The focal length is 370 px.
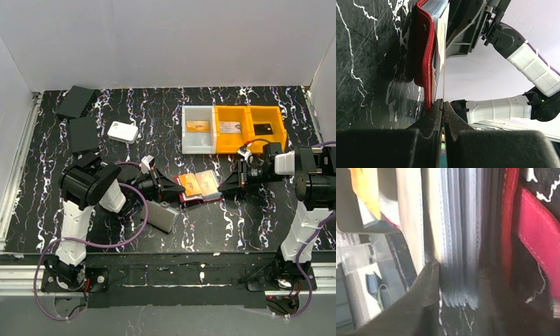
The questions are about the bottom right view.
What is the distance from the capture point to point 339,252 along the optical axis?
3.678 feet

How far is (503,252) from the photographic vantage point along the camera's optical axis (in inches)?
5.40

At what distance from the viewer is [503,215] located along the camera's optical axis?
0.130 meters

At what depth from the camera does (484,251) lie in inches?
5.27

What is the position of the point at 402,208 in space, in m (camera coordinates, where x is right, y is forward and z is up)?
(-0.020, 0.163, 0.020)

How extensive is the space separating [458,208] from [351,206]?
20.9cm

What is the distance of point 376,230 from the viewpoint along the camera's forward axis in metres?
0.328

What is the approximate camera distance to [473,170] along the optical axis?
0.387 feet

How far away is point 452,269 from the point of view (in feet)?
0.444

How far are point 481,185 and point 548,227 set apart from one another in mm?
26

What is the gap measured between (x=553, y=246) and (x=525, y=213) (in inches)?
0.74

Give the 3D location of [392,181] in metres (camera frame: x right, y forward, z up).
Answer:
(-0.026, 0.174, 0.034)

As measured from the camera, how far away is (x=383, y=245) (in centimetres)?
78.0

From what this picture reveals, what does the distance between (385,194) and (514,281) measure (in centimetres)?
7.6

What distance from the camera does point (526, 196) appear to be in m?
0.122

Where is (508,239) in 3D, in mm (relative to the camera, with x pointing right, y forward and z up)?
(23, 135, 5)

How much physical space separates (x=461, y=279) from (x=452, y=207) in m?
0.029
